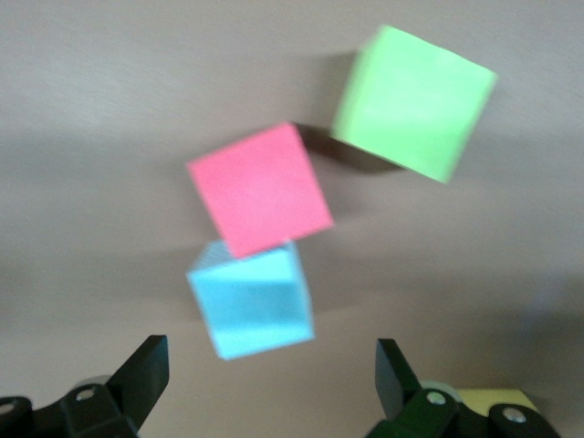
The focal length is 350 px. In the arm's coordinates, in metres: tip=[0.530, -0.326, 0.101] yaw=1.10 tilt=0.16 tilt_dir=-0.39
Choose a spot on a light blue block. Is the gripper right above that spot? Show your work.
Light blue block: at (256, 302)
Where the gripper would land: (276, 306)
Gap right in the picture ≈ -0.012 m
Gap up in the picture ≈ 0.003 m
Picture right, in the arm's axes = (cos(yaw), sin(yaw)) = (cos(1.10), sin(1.10)) = (0.454, 0.891)
Picture up, in the arm's axes = (-sin(yaw), cos(yaw)) = (-0.891, 0.454)
Move = gap right × picture right + gap up × picture up = -0.012 × (0.454, 0.891) + 0.003 × (-0.891, 0.454) = (-0.008, -0.009) m
Target = tip + move = (0.530, -0.326) + (-0.008, -0.009) = (0.522, -0.335) m
Length of the move = √((-0.008)² + (-0.009)²) = 0.012 m
Lined up (within 0.02 m)? 0.012 < 0.02, so yes
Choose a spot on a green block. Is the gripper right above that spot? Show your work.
Green block: at (412, 101)
Where the gripper would land: (276, 306)
Gap right in the picture ≈ 0.074 m
Gap up in the picture ≈ 0.115 m
Picture right, in the arm's axes = (cos(yaw), sin(yaw)) = (cos(1.10), sin(1.10)) = (0.454, 0.891)
Picture up, in the arm's axes = (-sin(yaw), cos(yaw)) = (-0.891, 0.454)
Move = gap right × picture right + gap up × picture up = 0.074 × (0.454, 0.891) + 0.115 × (-0.891, 0.454) = (-0.069, 0.118) m
Target = tip + move = (0.530, -0.326) + (-0.069, 0.118) = (0.461, -0.208) m
Length of the move = √((-0.069)² + 0.118²) = 0.137 m
Lined up (within 0.02 m)? 0.137 ≥ 0.02, so no
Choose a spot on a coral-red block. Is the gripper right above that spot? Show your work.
Coral-red block: at (260, 187)
Where the gripper would land: (276, 306)
Gap right in the picture ≈ -0.006 m
Gap up in the picture ≈ 0.072 m
Picture right, in the arm's axes = (cos(yaw), sin(yaw)) = (cos(1.10), sin(1.10)) = (0.454, 0.891)
Picture up, in the arm's axes = (-sin(yaw), cos(yaw)) = (-0.891, 0.454)
Move = gap right × picture right + gap up × picture up = -0.006 × (0.454, 0.891) + 0.072 × (-0.891, 0.454) = (-0.067, 0.027) m
Target = tip + move = (0.530, -0.326) + (-0.067, 0.027) = (0.463, -0.299) m
Length of the move = √((-0.067)² + 0.027²) = 0.072 m
Lined up (within 0.02 m)? 0.072 ≥ 0.02, so no
